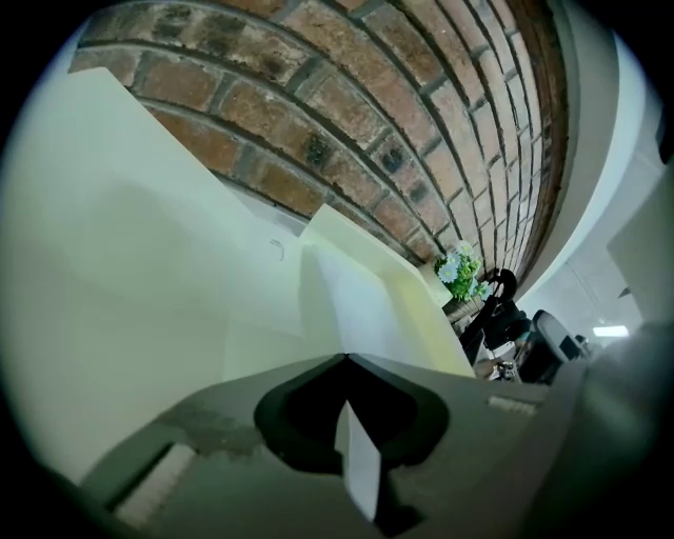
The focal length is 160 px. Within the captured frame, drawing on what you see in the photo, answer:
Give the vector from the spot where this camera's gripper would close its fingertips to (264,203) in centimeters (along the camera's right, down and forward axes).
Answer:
(-11.1, -14.8, 8.4)

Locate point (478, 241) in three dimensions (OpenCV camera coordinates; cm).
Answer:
(41.3, -9.5, 38.5)

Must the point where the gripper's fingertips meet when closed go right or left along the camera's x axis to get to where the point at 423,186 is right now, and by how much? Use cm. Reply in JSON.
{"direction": "right", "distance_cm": 12.9}

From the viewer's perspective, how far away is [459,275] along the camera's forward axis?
0.954 ft

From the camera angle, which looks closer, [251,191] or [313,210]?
[251,191]

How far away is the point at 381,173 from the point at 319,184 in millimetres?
89

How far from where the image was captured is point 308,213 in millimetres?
224

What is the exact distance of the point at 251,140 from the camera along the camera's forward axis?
13.2 cm

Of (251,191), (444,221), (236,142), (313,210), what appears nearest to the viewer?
(236,142)

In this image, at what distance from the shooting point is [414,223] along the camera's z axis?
28.6 cm

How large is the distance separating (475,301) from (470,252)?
3.382ft

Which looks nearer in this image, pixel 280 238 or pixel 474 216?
pixel 280 238

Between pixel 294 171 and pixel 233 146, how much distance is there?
78 millimetres

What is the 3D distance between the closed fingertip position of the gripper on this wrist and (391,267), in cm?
15.7

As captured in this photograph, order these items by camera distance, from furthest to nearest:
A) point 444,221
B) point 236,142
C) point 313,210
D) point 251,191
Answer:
point 444,221, point 313,210, point 251,191, point 236,142

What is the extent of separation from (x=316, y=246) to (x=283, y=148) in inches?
4.90

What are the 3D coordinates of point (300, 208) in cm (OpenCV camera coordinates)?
(-5.8, -9.3, 21.6)

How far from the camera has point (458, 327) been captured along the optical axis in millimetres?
1249

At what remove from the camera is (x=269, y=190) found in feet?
0.60

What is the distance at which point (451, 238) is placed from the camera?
0.35m

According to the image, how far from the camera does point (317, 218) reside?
0.17 meters

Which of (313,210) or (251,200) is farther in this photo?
(313,210)

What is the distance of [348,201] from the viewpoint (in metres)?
0.23

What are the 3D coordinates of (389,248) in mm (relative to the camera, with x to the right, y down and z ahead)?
(72, -36, 231)

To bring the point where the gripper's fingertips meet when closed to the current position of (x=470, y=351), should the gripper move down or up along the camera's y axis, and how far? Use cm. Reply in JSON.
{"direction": "down", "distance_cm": 51.3}

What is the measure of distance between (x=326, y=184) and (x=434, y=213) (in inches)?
8.52

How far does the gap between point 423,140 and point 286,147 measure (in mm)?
182
